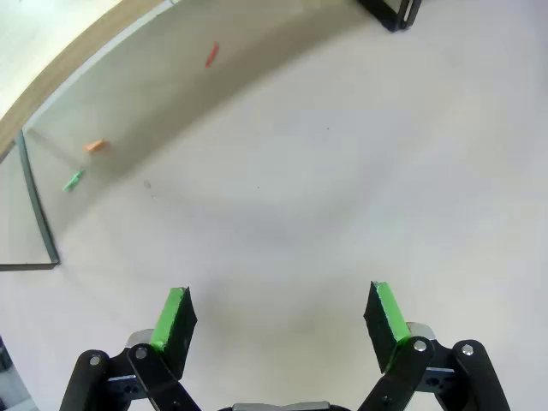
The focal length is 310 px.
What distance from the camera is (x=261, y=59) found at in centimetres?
25.0

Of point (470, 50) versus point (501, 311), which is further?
point (470, 50)

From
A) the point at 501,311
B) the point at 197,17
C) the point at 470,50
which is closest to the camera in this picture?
the point at 501,311

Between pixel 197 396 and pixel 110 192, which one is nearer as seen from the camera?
pixel 197 396

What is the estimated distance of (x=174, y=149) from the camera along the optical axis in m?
0.252

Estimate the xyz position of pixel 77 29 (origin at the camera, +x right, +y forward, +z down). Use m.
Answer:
(-0.081, 0.094, -0.075)

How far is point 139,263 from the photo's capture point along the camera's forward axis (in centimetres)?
24.7

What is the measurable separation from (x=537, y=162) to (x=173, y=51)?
0.363 metres

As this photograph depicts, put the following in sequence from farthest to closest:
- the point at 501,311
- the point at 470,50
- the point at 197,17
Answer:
1. the point at 197,17
2. the point at 470,50
3. the point at 501,311

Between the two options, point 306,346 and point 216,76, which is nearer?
point 306,346

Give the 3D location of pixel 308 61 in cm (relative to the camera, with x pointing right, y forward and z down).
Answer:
(2.9, 24.5, -12.8)

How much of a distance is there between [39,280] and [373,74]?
388mm

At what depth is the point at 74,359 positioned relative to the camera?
0.816 feet

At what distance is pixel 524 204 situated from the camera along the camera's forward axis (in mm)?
211

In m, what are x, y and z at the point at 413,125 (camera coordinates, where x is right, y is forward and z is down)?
(0.113, 0.229, -0.069)

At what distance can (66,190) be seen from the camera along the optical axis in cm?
26.5

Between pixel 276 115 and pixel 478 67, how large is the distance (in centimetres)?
19.8

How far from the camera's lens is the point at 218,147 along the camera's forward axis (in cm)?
24.7

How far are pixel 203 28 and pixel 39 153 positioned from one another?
8.96 inches

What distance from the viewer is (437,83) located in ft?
0.752

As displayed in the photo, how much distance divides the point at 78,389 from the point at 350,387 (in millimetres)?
211

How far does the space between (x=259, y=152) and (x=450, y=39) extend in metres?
0.214

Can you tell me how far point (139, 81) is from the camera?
26.5cm
